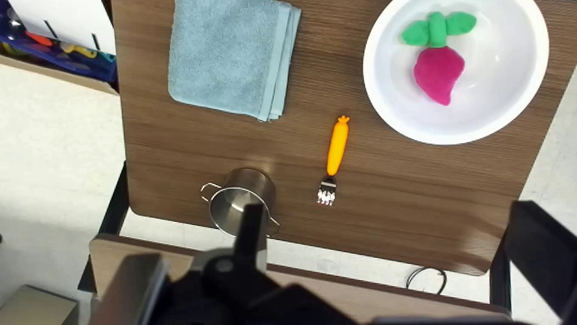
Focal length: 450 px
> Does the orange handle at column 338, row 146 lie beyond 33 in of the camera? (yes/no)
No.
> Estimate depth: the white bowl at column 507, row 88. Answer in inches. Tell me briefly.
Estimated at 21.1 in.
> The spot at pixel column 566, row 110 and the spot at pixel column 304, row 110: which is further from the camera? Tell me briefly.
That's the spot at pixel column 566, row 110.
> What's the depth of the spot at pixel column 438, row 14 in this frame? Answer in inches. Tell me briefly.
It's about 21.4 in away.
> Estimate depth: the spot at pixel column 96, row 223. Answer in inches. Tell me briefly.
I'd estimate 71.9 in.
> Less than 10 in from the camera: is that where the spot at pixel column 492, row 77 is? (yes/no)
No.
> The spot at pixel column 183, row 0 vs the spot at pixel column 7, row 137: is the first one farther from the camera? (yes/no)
No.
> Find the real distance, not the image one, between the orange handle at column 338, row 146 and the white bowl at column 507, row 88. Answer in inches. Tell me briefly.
The distance is about 9.4 in.
